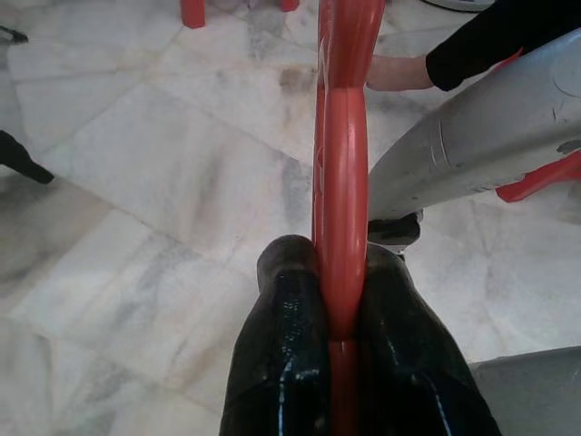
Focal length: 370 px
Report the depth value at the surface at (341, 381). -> The surface at (341, 381) sits about 7 cm away.
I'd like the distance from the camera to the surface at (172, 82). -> Roughly 97 cm from the viewpoint.
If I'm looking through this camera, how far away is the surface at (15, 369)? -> I'd estimate 78 cm.
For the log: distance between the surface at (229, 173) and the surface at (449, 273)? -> approx 58 cm
